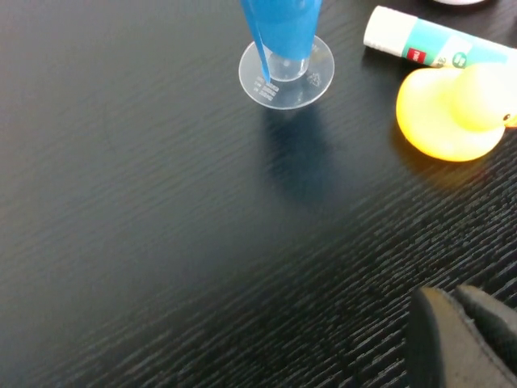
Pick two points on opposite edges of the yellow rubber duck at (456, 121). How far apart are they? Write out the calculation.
True size ≈ 4.2 cm
Edge pixels: (456, 69), (456, 161)
Size in pixels = 161 − 69 = 92 px
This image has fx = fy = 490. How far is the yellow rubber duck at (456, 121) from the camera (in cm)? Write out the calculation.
Depth = focal length × true size ÷ size in pixels = 490 × 4.2 ÷ 92 = 22.4 cm
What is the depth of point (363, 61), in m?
0.269
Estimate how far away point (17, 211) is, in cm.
25.0
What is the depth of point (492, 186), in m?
0.231
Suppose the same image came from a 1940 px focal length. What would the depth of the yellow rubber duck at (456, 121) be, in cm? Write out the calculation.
Depth = focal length × true size ÷ size in pixels = 1940 × 4.2 ÷ 92 = 88.6 cm
